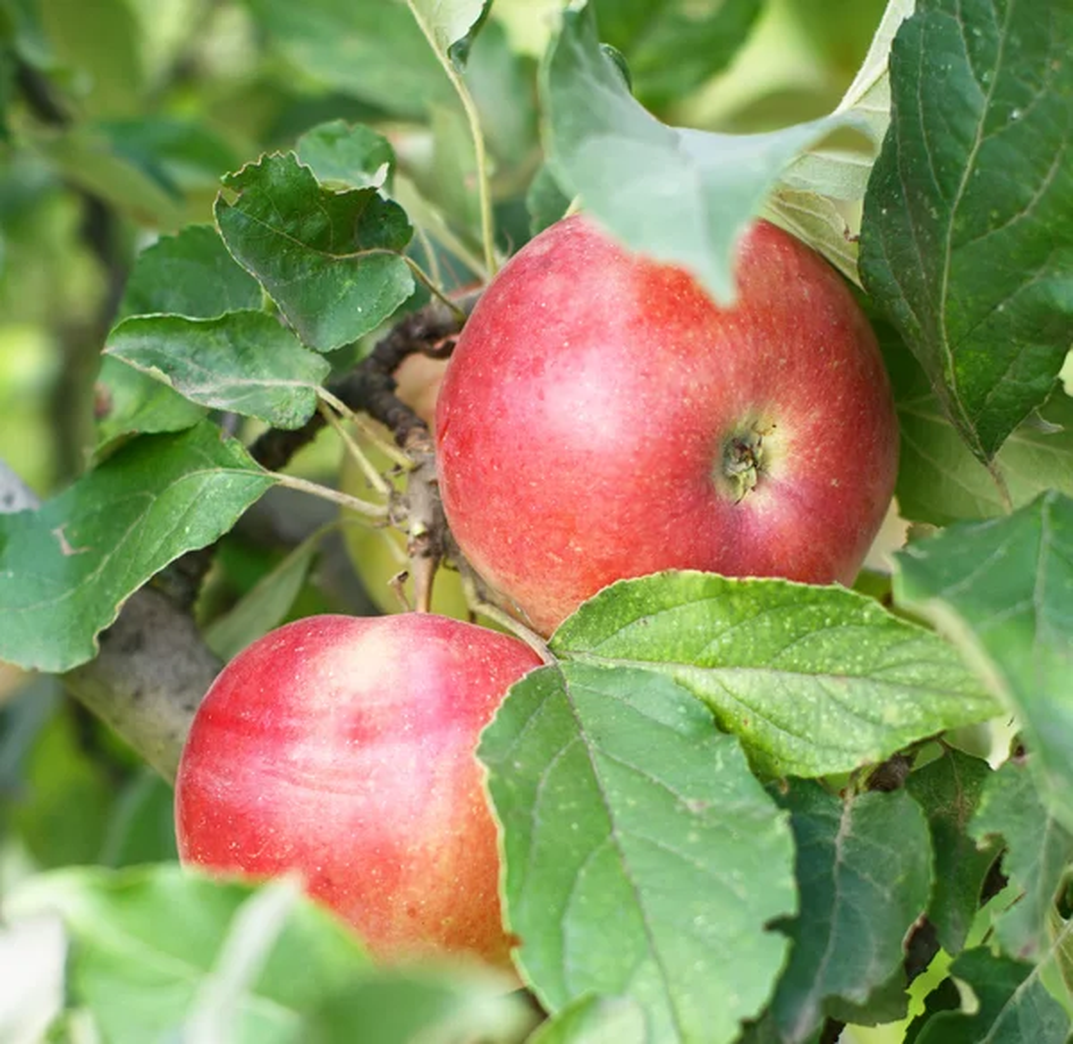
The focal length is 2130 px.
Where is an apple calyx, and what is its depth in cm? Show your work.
Pixel: (744, 462)
Opposite edges: (735, 503), (751, 428)
Size in pixels = √((751 - 735)² + (503 - 428)²) = 77 px
Real size ≈ 1.3 cm
Depth = focal length · real size / size in pixels = 2130 · 1.3 / 77 = 36.0 cm
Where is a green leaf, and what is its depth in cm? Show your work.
Pixel: (784, 665)
Opposite edges: (573, 615), (991, 715)
Size in pixels = √((991 - 573)² + (715 - 615)²) = 430 px
Real size ≈ 6.8 cm
Depth = focal length · real size / size in pixels = 2130 · 6.8 / 430 = 33.7 cm
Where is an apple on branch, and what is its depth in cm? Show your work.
Pixel: (662, 420)
Opposite edges: (437, 435), (891, 410)
Size in pixels = √((891 - 437)² + (435 - 410)²) = 455 px
Real size ≈ 7.6 cm
Depth = focal length · real size / size in pixels = 2130 · 7.6 / 455 = 35.6 cm
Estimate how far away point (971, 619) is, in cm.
30.6
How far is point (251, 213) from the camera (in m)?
0.373
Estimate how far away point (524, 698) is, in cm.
34.0
